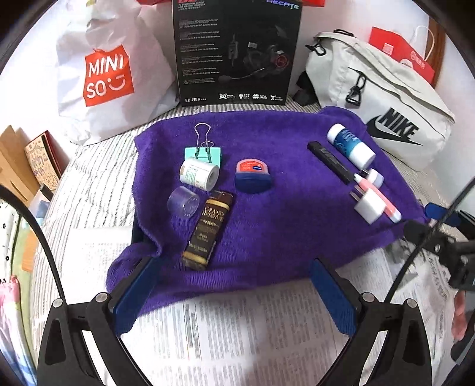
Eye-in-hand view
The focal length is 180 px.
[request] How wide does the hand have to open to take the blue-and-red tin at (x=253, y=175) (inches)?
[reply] 1.5in.
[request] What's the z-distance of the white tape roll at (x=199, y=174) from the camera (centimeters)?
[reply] 16.9cm.
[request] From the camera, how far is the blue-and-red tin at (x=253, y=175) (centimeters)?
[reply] 17.9cm.
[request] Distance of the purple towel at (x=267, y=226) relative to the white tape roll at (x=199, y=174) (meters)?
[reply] 0.082m.
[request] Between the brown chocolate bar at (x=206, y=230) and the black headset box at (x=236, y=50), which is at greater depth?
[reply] The black headset box.
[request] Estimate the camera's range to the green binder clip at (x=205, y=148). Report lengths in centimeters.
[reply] 19.8cm.
